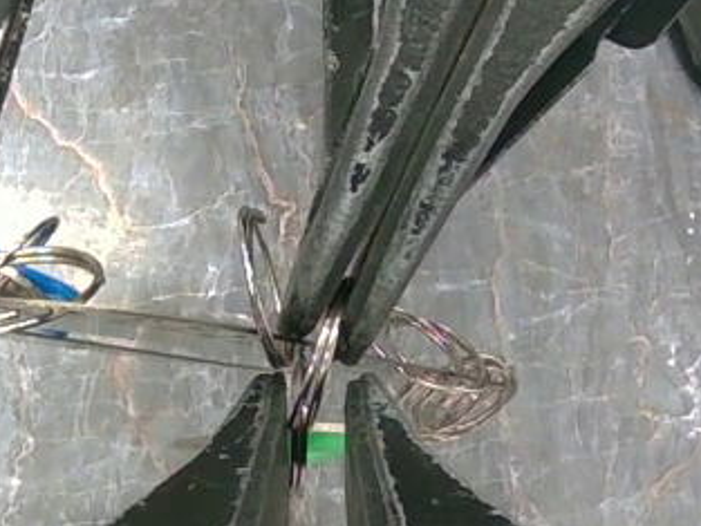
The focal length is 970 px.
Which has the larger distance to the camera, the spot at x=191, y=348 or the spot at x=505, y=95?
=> The spot at x=191, y=348
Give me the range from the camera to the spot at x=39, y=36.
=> 14.1 inches
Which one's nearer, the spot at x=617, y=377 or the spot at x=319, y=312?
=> The spot at x=319, y=312
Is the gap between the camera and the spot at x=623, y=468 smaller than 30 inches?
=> Yes
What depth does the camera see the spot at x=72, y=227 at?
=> 13.6 inches
